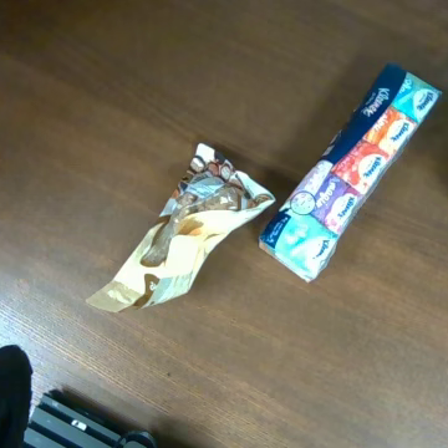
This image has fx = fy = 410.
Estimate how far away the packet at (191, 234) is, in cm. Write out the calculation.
Actual size ≈ 17.8 cm
Opposite edges: (139, 307), (237, 171)
Size in the image = √((237 - 139)² + (307 - 171)²) = 168 px
Distance = focal length × actual size / size in the image = 410 × 17.8 / 168 = 43.4 cm
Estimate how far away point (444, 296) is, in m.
0.474
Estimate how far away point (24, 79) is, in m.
0.514
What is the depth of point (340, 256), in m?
0.479
